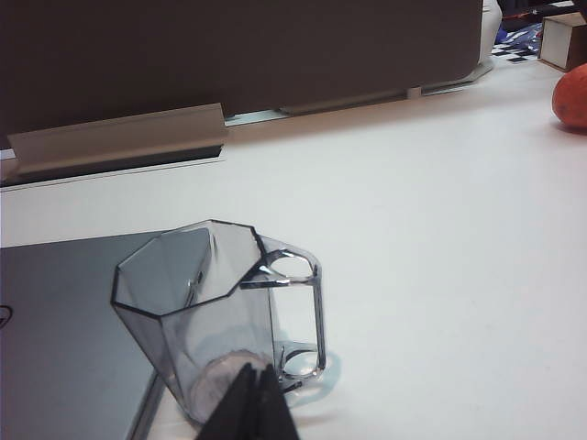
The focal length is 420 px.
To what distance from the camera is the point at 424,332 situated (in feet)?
0.93

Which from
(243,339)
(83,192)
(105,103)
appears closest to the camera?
(243,339)

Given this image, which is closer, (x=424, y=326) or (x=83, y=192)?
(x=424, y=326)

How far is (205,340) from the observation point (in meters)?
0.20

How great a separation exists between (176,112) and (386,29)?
0.35 m

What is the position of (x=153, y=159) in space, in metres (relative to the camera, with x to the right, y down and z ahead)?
(-0.229, -0.094, 0.659)

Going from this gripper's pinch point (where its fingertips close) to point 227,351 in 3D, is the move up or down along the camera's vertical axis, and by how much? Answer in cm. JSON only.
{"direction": "down", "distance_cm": 3.0}

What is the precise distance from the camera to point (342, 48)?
652 millimetres

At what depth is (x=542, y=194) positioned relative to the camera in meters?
0.40

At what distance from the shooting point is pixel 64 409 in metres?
0.25

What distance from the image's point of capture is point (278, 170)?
547 millimetres

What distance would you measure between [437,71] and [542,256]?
43.8cm

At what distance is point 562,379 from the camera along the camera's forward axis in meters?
0.24

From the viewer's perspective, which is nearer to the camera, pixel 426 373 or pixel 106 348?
pixel 426 373

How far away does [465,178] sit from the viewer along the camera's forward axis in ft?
1.49

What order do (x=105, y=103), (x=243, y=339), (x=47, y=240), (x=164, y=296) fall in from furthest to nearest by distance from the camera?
(x=105, y=103) → (x=47, y=240) → (x=164, y=296) → (x=243, y=339)

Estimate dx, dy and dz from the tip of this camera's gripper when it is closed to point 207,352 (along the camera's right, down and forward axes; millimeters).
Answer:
(-36, 29, 110)

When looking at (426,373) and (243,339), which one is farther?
(426,373)

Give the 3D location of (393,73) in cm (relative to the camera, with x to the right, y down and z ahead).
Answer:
(15.4, -23.5, 67.7)

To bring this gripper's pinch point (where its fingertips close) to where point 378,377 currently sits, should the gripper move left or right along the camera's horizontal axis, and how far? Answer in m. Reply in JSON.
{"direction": "right", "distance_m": 0.058}

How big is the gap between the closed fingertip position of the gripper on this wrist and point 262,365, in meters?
0.14

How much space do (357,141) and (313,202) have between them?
0.17 m

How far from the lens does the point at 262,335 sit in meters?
0.22

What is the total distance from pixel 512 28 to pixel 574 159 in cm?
66.1

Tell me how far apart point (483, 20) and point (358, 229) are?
1.726 feet

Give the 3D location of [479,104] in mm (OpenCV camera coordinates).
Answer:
(274, -173, 637)

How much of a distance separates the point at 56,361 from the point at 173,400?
8.9cm
